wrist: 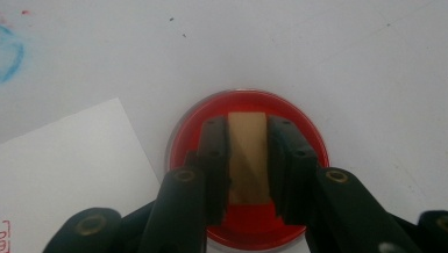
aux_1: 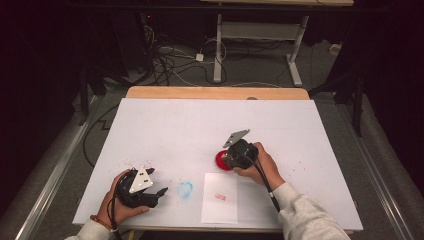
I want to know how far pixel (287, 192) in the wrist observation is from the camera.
0.079m, roughly.
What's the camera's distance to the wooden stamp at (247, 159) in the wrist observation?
Somewhere near 0.096m.
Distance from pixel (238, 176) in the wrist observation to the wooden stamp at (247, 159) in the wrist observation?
Best guess: 0.007m.
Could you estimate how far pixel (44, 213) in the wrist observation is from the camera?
0.117m or so.
